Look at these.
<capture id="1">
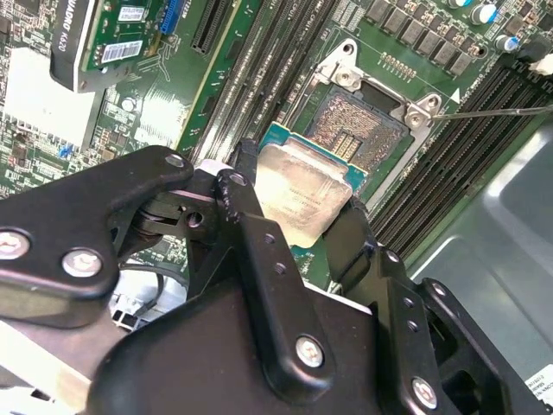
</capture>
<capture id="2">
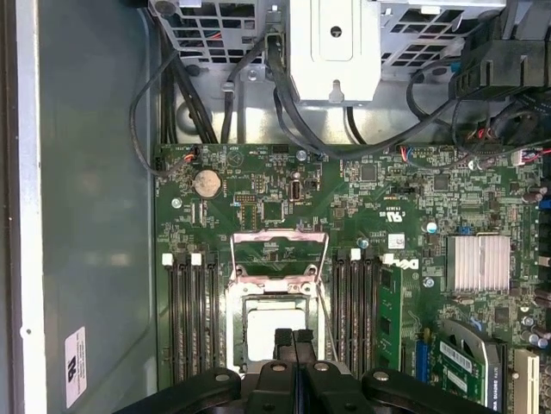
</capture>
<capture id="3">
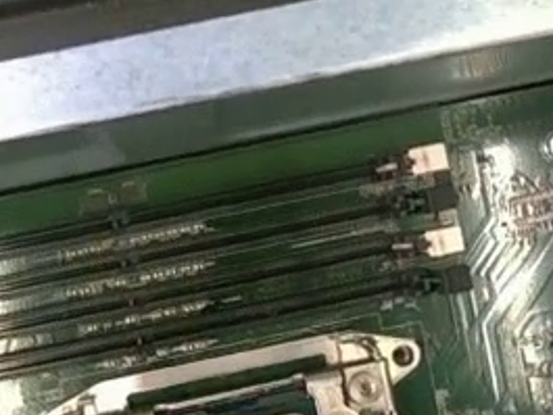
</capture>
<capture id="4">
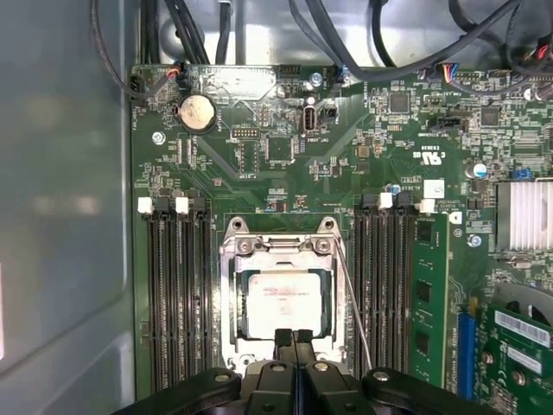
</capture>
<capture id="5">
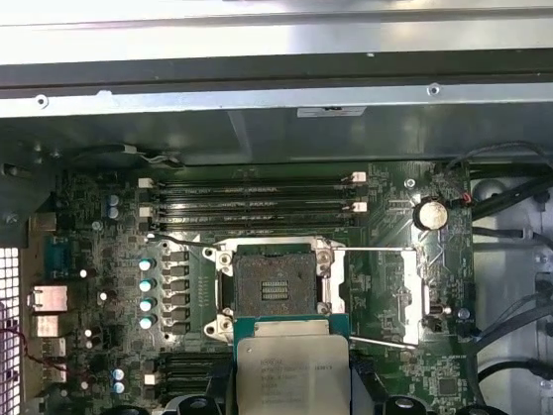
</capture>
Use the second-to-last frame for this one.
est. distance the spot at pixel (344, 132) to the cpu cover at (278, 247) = 3.2 inches.
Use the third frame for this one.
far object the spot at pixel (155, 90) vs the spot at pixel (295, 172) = The spot at pixel (295, 172).
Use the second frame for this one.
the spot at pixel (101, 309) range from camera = 6.8 inches.
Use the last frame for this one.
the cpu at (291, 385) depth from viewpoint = 5.8 inches.
